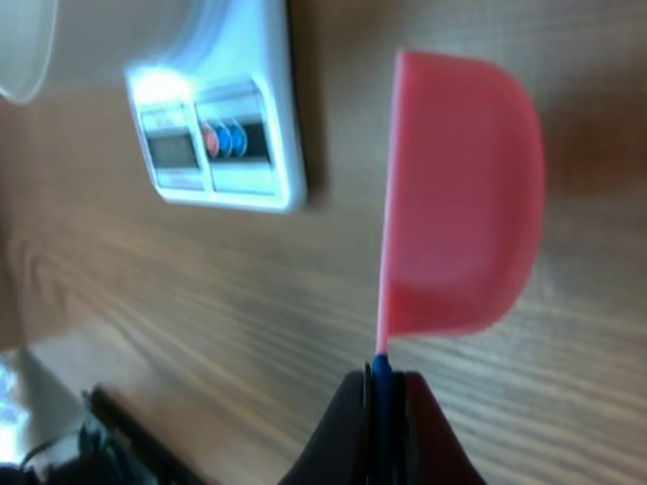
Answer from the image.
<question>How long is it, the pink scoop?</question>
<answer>6.1 centimetres.</answer>
